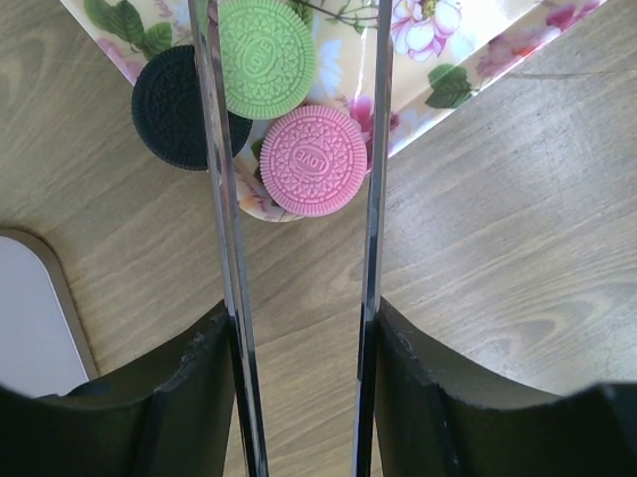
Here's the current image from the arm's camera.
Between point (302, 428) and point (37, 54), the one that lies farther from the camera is point (302, 428).
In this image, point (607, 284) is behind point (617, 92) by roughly 3.1 cm.
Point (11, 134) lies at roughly 20.1 cm from the camera.
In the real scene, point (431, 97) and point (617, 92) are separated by 7.8 cm, point to point.
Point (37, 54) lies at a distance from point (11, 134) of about 3.9 cm.
